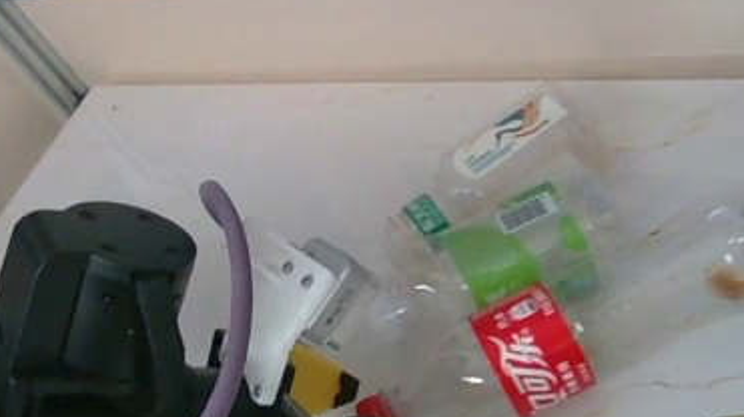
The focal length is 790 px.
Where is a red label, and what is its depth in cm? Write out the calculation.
Pixel: (528, 339)
Edges: (508, 298), (559, 400)
Size in pixels = sqrt((559 - 508)^2 + (400 - 298)^2) = 114 px
Actual size: about 5.8 cm
Depth = focal length * actual size / size in pixels = 790 * 5.8 / 114 = 40.2 cm
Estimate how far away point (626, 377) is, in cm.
43.4
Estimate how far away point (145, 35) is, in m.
0.804
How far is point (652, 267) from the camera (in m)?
0.467
